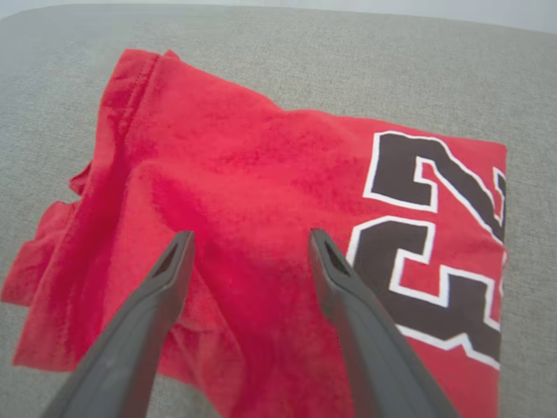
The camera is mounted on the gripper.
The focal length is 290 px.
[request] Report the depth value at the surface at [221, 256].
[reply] about 129 millimeters
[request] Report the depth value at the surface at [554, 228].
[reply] about 151 millimeters
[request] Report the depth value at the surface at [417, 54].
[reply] about 249 millimeters
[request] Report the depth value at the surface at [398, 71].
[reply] about 233 millimeters
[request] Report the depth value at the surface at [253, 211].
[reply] about 134 millimeters
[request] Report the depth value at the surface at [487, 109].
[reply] about 203 millimeters
